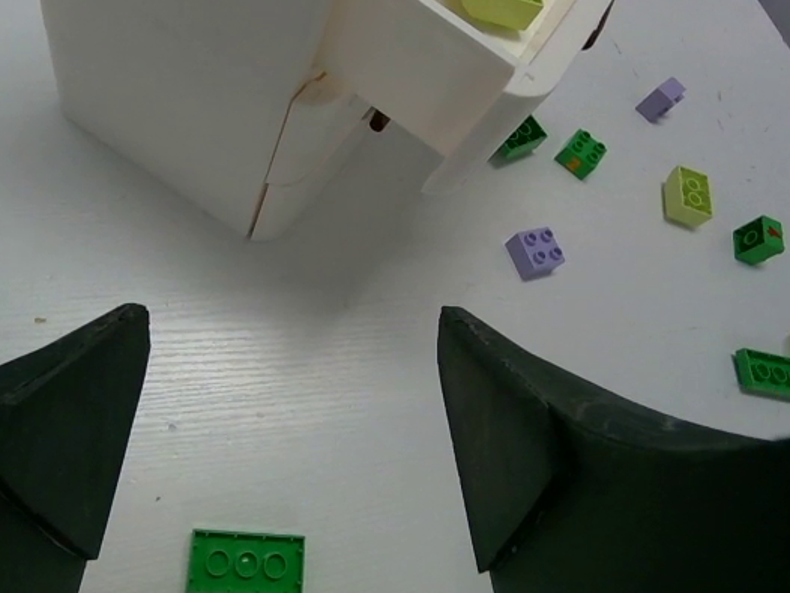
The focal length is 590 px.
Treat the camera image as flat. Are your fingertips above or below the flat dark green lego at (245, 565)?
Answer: above
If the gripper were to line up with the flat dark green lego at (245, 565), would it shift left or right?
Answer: left
